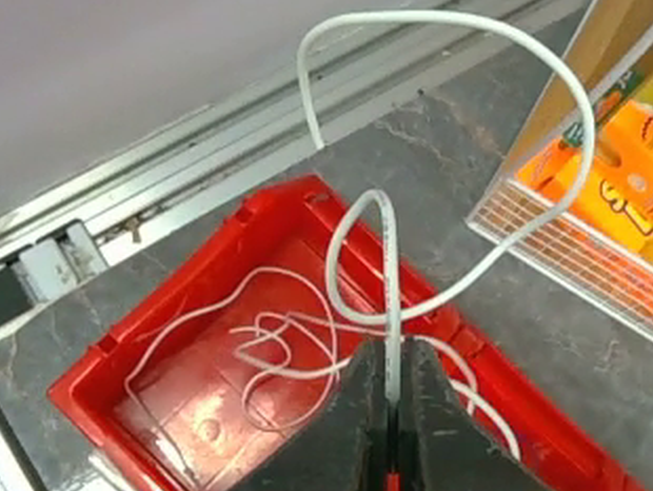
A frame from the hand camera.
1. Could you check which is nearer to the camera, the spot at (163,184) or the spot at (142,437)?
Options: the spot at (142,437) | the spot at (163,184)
the spot at (142,437)
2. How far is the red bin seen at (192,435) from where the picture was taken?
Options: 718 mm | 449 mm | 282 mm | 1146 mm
449 mm
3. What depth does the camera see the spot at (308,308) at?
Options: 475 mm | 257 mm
475 mm
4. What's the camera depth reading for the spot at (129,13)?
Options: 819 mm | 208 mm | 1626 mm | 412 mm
412 mm
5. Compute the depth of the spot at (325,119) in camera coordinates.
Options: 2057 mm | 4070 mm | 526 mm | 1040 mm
526 mm
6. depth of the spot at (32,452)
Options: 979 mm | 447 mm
447 mm
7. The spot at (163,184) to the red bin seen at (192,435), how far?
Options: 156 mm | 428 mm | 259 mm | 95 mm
156 mm
